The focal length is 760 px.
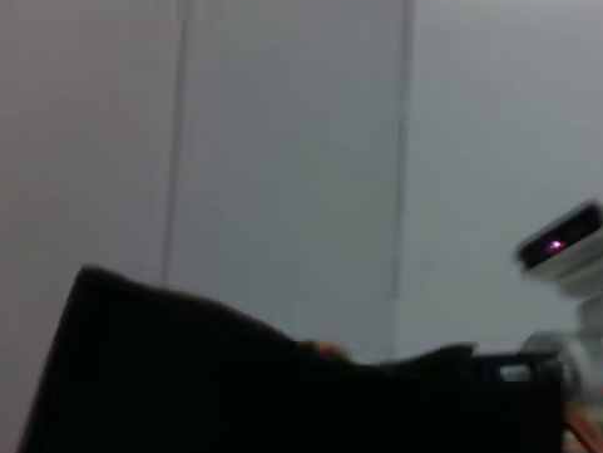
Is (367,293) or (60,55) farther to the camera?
(367,293)

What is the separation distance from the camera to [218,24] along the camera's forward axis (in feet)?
2.171

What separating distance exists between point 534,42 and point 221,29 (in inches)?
17.17

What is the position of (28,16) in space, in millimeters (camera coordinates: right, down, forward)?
(-169, -130, 490)

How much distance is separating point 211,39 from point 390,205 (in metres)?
0.382

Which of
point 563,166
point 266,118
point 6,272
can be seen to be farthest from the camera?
point 563,166

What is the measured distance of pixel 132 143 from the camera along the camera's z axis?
56.8 centimetres

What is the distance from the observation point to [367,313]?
898mm

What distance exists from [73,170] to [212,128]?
15.9cm

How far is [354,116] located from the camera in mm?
876

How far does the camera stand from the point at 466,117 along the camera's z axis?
0.946 metres

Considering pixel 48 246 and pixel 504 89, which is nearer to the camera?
pixel 48 246

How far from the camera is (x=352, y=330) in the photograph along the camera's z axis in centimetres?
86.3

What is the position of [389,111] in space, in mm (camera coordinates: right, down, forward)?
(110, -145, 957)

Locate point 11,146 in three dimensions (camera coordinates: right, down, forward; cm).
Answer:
(-17.6, -4.9, 47.7)

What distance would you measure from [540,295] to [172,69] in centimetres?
49.8

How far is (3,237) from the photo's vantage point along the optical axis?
1.545 ft

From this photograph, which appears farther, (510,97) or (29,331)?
(510,97)

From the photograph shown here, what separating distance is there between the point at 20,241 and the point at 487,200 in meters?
0.589

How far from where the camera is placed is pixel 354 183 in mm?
874

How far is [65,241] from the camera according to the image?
1.680 ft

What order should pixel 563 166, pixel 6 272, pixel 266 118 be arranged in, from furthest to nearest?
pixel 563 166 > pixel 266 118 > pixel 6 272

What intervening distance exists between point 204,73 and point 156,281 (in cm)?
18.1
